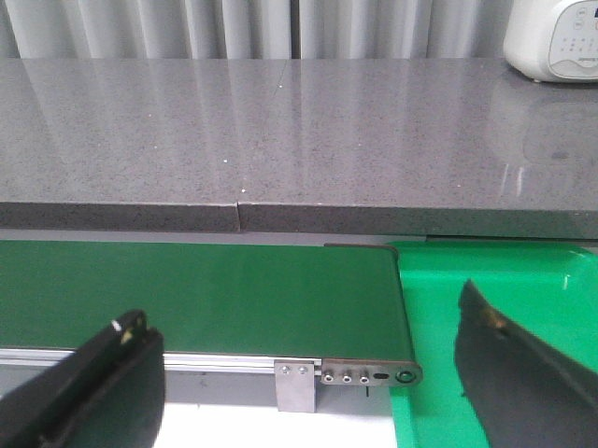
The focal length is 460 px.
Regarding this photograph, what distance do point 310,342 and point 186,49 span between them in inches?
36.29

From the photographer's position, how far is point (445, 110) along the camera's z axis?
2.539ft

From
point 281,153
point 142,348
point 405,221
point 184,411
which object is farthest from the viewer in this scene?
point 281,153

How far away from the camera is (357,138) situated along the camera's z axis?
68.6 centimetres

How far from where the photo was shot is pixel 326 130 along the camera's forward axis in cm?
71.6

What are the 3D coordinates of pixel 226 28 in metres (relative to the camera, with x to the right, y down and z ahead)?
(-0.160, -0.426, 1.065)

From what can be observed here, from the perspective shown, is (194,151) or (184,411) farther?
(194,151)

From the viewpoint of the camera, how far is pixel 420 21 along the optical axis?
3.433 feet

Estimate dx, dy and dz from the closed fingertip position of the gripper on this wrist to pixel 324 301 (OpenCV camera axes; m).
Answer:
(0.024, 0.051, 0.315)

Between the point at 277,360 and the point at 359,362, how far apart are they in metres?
0.067

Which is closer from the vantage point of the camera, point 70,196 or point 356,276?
point 356,276

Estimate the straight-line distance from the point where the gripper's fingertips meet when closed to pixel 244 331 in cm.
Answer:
30.0

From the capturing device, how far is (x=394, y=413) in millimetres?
384

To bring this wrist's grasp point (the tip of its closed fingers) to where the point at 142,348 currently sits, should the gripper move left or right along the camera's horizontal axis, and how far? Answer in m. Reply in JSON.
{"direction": "left", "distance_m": 0.038}

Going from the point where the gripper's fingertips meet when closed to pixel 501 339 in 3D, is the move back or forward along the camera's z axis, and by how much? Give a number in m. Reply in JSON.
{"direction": "back", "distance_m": 0.024}

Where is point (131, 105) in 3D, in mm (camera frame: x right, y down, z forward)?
(-294, -192, 827)

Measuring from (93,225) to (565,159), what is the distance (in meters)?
0.611

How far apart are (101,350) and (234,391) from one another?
37.2 centimetres

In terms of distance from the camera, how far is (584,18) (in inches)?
30.12

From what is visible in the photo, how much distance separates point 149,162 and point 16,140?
236mm

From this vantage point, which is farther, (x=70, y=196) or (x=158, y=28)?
(x=158, y=28)

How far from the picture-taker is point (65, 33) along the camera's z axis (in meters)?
1.114

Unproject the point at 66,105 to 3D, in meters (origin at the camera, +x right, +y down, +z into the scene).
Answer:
(-0.411, -0.194, 0.832)

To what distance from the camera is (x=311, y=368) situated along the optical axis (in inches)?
14.98

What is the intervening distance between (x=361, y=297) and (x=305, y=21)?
0.800 m

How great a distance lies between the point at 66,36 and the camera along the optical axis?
1119mm

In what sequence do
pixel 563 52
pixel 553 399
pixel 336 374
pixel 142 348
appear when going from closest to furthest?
pixel 553 399, pixel 142 348, pixel 336 374, pixel 563 52
